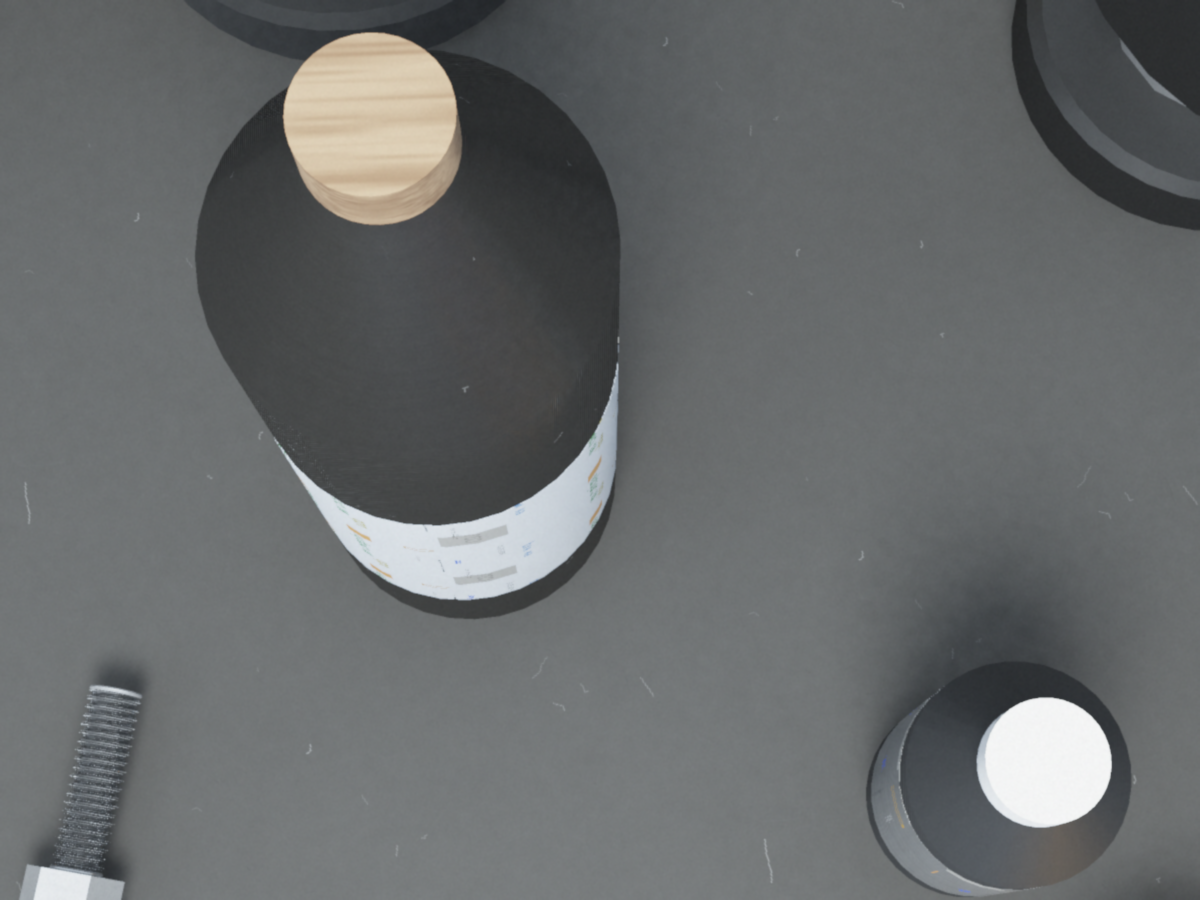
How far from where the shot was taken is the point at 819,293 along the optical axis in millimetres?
718

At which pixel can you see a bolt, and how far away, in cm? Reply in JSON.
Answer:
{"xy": [89, 805], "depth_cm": 66.7}

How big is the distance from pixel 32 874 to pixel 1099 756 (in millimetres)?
305

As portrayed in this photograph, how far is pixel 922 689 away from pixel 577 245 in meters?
0.275

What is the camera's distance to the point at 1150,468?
70.5 cm

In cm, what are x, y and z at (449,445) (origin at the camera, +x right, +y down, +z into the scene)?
(-3.0, -0.1, 46.8)

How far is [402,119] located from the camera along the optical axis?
401 millimetres

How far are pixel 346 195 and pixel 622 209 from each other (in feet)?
1.080

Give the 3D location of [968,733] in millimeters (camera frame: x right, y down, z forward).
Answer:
(92, 71, 577)

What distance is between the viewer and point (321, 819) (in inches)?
26.91

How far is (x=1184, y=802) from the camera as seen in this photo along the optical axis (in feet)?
2.244

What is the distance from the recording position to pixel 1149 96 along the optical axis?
2.277 ft

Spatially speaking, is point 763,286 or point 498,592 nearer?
point 498,592

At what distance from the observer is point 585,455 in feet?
1.827

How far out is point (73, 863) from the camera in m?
0.664

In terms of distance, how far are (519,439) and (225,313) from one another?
0.216 ft

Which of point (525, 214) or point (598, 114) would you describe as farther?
point (598, 114)

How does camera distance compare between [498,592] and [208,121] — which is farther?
[208,121]
